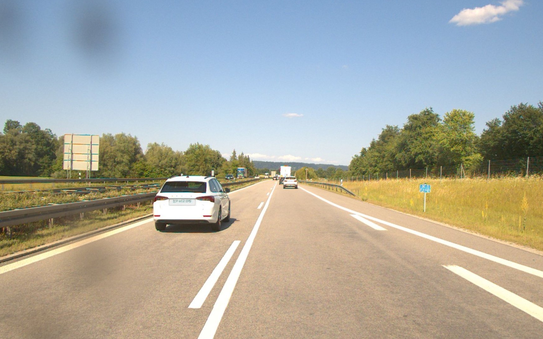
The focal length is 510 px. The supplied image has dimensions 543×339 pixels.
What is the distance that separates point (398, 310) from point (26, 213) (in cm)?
817

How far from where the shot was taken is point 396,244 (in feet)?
38.1

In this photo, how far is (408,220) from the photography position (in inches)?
710

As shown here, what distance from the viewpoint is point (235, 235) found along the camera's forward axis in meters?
13.0

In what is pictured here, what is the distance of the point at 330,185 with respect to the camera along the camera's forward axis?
57.8 meters

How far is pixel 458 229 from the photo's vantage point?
1505 centimetres

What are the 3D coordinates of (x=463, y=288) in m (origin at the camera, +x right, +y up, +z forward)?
(2.69, -1.58, 7.05)

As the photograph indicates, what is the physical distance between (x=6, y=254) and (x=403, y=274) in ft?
22.6

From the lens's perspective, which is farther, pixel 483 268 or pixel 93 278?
pixel 483 268

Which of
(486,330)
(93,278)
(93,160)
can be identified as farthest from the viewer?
(93,160)

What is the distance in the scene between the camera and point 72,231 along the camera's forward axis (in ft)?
40.7

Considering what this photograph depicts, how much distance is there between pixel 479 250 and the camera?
10.7m

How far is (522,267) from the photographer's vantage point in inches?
354

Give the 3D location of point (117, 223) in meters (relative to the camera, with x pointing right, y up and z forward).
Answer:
(-4.61, -1.55, 15.25)

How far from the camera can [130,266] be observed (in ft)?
27.9

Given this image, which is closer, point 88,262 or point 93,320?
point 93,320

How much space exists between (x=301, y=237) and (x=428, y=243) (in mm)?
3081

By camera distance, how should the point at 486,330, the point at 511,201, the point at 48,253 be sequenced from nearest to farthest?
the point at 486,330 → the point at 48,253 → the point at 511,201

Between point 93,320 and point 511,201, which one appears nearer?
point 93,320

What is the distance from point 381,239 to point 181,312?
304 inches

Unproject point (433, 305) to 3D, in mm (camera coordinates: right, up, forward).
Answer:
(1968, -1576, 6130)

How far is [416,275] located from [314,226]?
766 centimetres

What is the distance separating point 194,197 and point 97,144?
4951 cm
